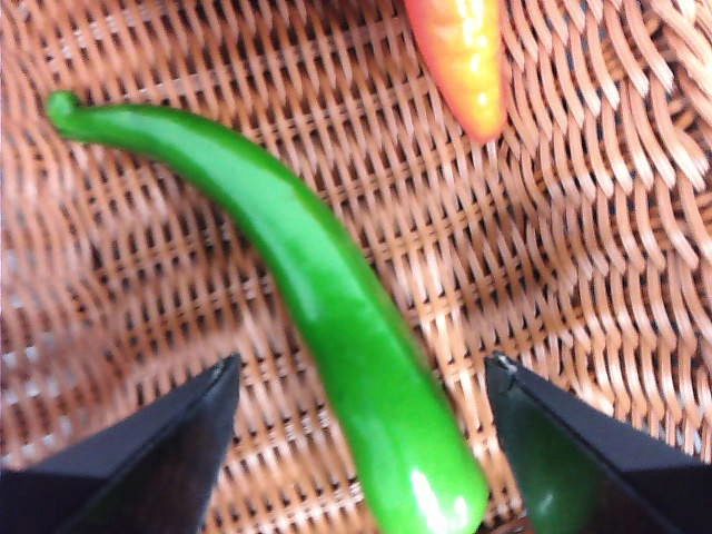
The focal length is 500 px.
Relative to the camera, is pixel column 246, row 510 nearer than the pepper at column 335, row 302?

Nope

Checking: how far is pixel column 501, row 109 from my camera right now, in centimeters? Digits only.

14.9

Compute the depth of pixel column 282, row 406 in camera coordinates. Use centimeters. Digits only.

15.5

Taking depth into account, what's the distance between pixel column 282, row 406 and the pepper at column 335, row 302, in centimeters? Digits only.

4.7

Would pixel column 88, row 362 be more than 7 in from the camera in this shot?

Nope

